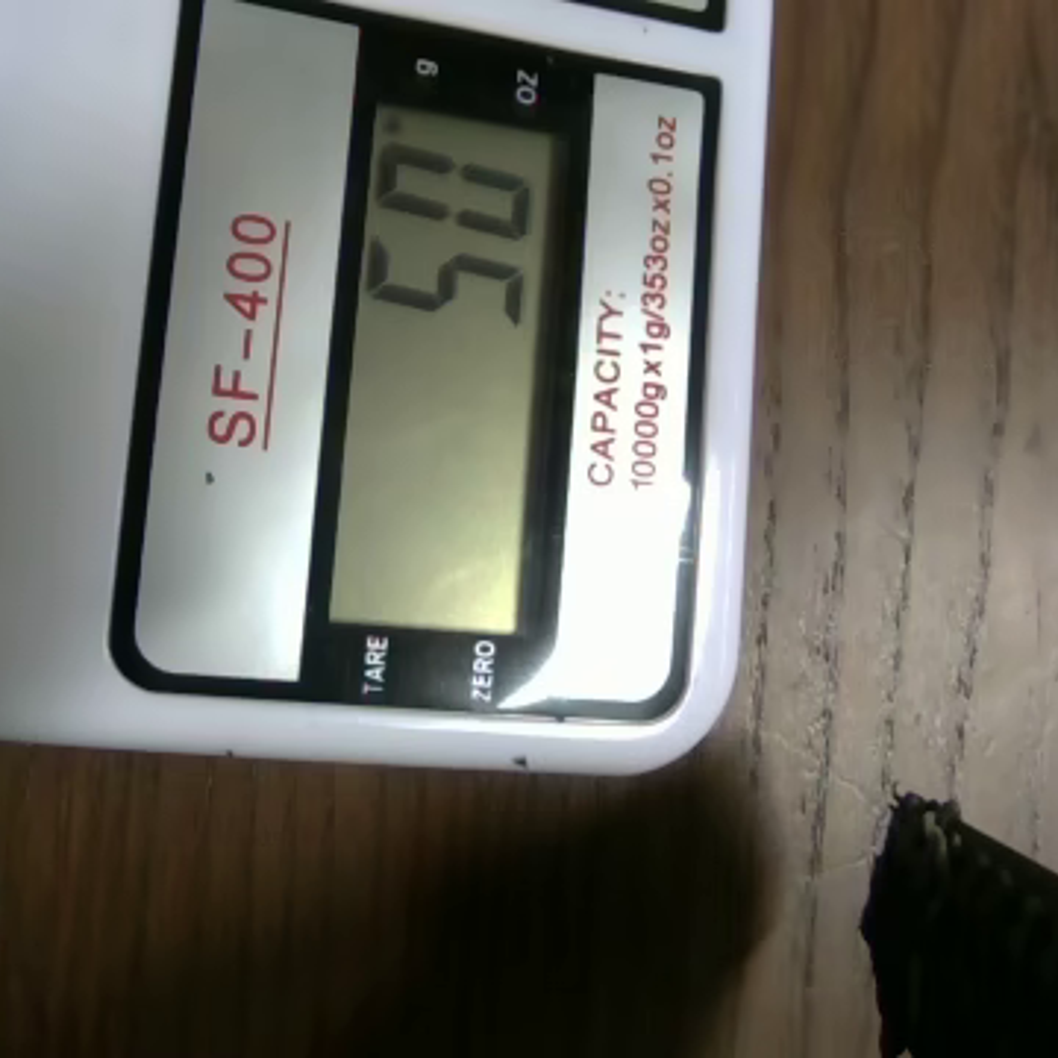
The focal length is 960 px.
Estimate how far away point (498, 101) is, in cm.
9.9
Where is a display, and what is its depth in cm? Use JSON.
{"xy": [465, 174], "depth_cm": 9.8}
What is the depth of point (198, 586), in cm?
8.9
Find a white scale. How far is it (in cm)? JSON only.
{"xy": [124, 357], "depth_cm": 9.0}
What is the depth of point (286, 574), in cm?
9.1
